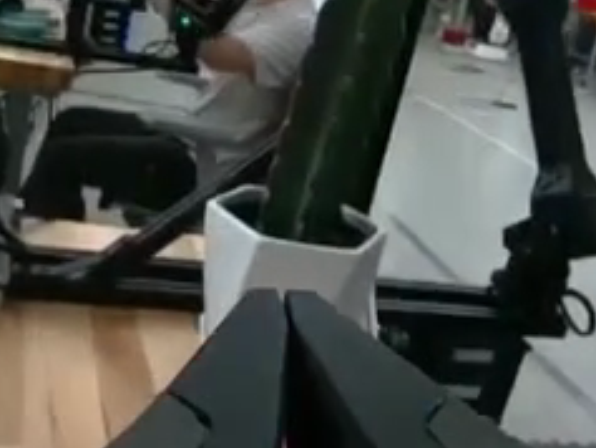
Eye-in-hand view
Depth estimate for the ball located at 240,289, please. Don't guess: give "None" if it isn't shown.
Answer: None
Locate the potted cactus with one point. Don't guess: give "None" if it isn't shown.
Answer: 330,106
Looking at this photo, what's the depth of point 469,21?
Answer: 5220 mm
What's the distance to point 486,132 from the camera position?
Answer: 5445 mm
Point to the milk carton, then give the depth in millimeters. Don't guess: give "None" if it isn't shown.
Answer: None
